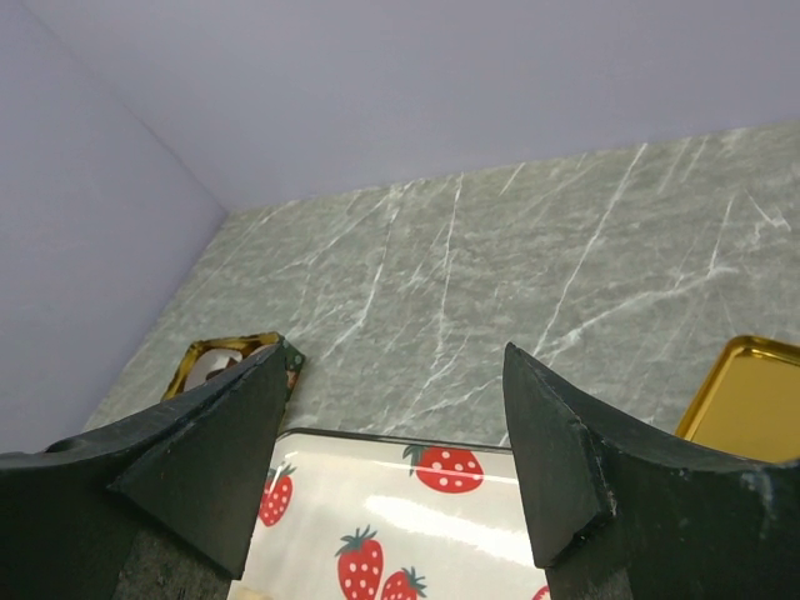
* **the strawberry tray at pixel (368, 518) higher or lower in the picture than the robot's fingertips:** lower
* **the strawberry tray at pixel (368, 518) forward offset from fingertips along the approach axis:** 0.050 metres
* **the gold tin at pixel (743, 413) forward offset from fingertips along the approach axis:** 0.084 metres
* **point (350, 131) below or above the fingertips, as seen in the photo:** above
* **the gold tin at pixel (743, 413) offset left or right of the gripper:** 0.249 metres to the right
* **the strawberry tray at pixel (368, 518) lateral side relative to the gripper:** left
